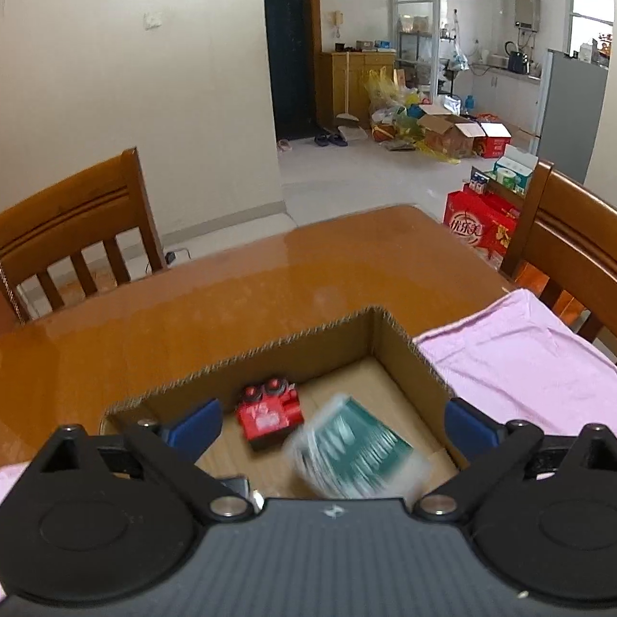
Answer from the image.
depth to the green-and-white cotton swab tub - 210 mm
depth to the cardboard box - 283 mm
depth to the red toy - 265 mm
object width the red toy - 51 mm
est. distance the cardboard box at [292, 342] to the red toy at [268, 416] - 62 mm
